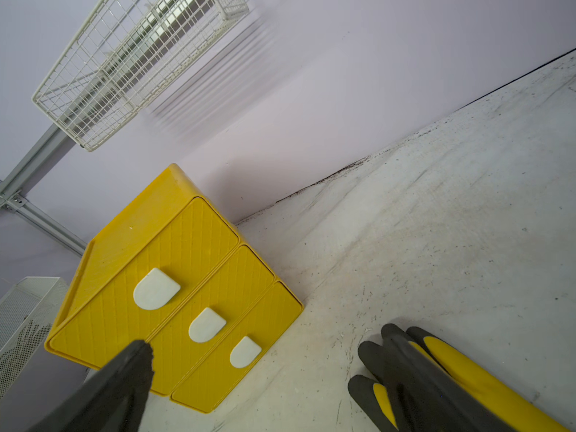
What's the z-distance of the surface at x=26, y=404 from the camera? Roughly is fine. 50 centimetres
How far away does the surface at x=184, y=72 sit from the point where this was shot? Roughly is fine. 41 centimetres
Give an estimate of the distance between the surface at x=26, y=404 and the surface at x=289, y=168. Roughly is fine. 77 centimetres
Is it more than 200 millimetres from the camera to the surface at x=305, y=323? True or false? True
